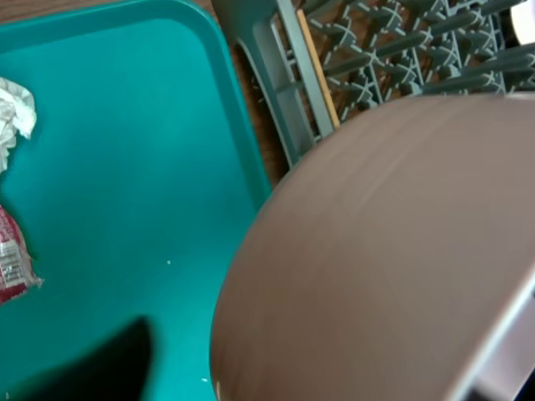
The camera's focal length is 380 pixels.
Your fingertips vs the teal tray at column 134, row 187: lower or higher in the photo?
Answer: lower
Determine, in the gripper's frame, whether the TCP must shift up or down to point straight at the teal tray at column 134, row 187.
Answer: down
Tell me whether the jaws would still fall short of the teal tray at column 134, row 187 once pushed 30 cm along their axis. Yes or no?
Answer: no
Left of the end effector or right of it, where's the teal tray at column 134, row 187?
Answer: left
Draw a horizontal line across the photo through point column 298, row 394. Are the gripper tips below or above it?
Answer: above
